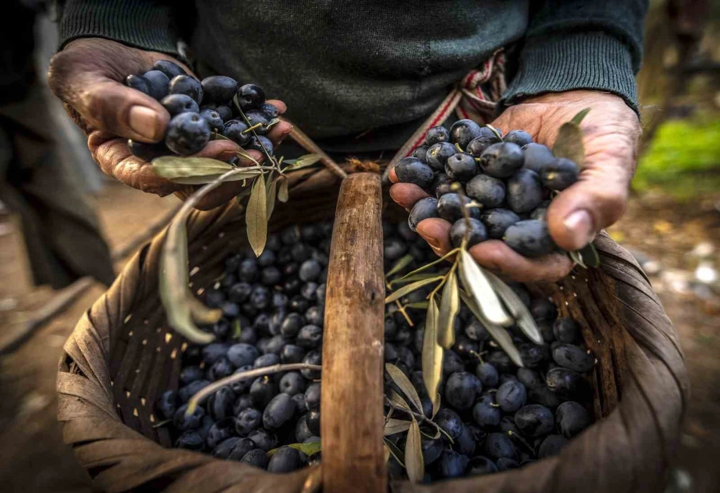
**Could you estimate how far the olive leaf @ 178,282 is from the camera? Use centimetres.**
33.4 centimetres

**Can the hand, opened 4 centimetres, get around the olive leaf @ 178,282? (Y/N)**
Y

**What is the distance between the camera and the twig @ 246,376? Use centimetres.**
43.8 centimetres

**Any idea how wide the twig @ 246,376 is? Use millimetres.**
6 millimetres

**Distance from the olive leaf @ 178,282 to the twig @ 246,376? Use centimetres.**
13.7 centimetres

